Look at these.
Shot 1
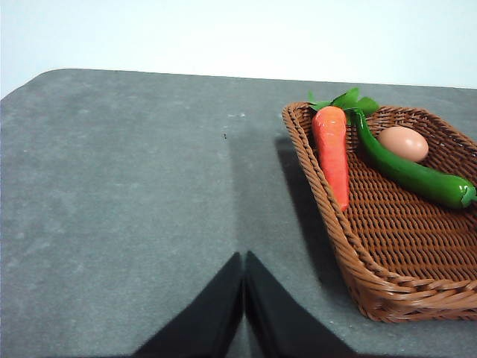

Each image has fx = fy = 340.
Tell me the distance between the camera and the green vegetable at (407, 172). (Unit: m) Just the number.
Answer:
0.360
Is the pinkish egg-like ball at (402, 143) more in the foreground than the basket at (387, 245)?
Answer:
no
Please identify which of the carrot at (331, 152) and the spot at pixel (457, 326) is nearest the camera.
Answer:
spot at pixel (457, 326)
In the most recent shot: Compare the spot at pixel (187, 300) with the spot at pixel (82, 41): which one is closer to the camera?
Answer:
spot at pixel (187, 300)
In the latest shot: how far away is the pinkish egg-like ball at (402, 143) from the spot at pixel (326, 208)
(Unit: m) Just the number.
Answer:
0.201
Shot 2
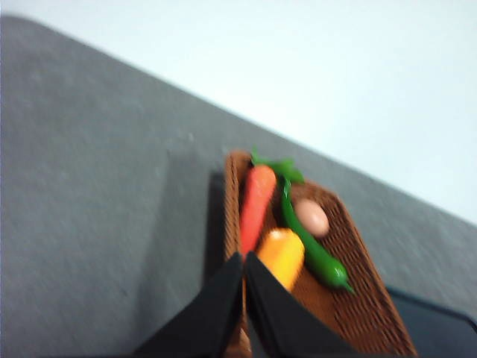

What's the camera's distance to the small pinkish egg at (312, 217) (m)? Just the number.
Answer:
0.466
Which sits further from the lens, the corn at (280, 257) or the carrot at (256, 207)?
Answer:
carrot
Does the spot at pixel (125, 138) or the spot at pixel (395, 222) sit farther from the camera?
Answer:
spot at pixel (395, 222)
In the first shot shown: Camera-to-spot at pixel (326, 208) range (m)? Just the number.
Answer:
0.251
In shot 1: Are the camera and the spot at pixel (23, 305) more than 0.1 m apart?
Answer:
yes
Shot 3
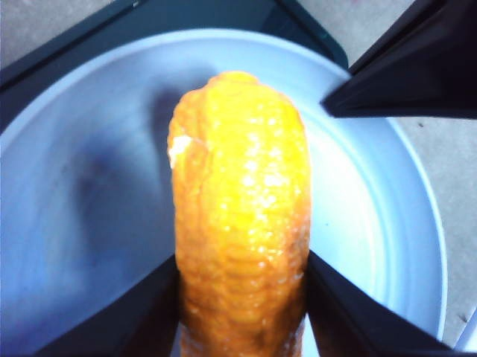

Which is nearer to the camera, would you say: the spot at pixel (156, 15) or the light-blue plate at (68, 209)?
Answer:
light-blue plate at (68, 209)
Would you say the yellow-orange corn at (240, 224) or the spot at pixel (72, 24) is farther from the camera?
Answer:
spot at pixel (72, 24)
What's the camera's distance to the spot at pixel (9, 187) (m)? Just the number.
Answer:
0.105
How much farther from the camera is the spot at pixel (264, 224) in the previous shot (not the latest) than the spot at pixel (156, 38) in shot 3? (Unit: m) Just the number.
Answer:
0.331
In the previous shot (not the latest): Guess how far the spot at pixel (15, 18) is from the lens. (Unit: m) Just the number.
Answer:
0.620
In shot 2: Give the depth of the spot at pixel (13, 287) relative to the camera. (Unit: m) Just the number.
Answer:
0.255
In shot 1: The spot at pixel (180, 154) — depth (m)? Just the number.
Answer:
0.431
